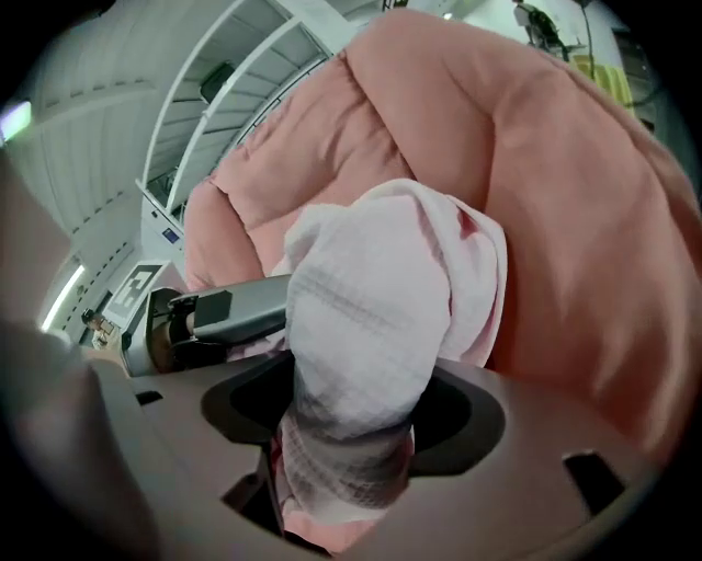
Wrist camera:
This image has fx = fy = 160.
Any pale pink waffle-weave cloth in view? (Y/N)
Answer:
Y.
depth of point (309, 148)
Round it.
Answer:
22 cm.
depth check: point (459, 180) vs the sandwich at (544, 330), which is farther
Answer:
I can't answer that: there isn't a sandwich in the photo.
